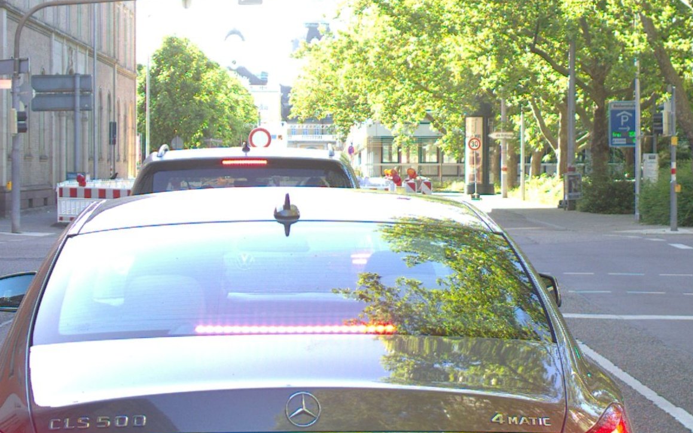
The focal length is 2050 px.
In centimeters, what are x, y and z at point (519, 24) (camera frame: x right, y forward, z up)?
(650, 7713, 717)

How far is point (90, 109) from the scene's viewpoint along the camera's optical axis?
240 ft

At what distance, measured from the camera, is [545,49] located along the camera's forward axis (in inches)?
2857

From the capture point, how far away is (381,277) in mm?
6442

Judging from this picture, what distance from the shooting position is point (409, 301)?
5.48 meters

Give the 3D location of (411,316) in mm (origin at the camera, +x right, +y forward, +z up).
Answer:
(168, 5350, -258)

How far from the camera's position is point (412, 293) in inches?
210

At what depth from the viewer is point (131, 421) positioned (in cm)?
456

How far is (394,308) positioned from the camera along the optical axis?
17.6 ft

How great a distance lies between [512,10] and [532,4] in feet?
13.8

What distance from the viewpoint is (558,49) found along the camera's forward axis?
69.5 meters

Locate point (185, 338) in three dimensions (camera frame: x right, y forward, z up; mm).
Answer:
(-406, 5168, -306)

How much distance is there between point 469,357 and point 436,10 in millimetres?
67609

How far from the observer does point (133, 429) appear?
4.57 m
